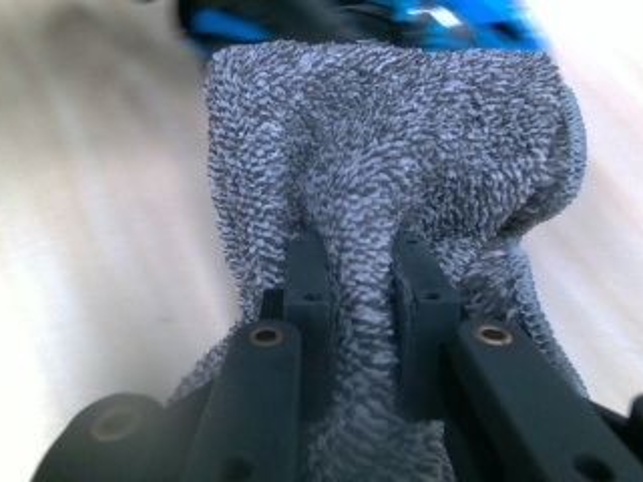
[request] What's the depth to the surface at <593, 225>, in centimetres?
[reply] 16.8 cm
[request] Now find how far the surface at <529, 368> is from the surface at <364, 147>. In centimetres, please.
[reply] 5.1 cm
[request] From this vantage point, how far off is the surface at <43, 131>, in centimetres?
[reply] 18.5 cm
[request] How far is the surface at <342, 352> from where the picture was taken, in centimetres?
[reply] 7.5 cm
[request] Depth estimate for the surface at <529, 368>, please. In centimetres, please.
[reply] 5.8 cm
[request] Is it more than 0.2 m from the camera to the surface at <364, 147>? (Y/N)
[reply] N
